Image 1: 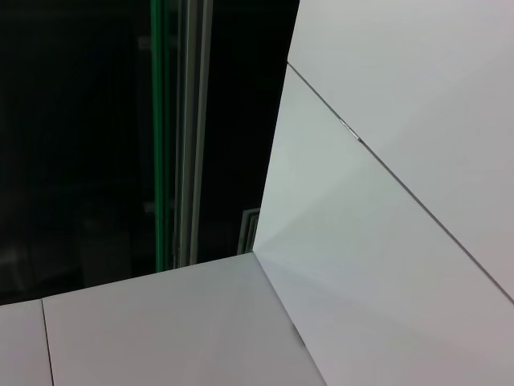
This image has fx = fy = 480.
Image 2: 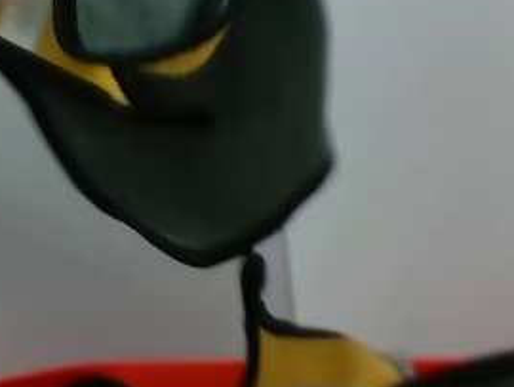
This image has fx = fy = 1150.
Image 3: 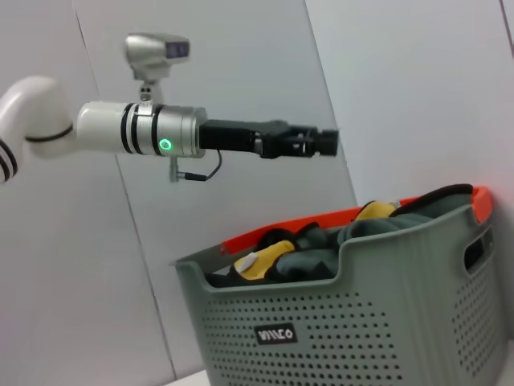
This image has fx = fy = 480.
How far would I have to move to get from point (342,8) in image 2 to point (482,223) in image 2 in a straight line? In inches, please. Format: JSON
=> {"estimate_in": 7.4}
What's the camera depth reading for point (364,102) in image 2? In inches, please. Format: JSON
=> {"estimate_in": 30.2}
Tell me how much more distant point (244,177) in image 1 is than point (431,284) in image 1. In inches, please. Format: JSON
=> {"estimate_in": 49.1}
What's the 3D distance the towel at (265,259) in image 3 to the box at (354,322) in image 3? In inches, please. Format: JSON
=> {"estimate_in": 6.7}
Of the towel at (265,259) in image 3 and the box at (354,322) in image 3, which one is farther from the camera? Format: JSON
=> {"estimate": "towel"}
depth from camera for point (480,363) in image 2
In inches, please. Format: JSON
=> {"estimate_in": 20.1}
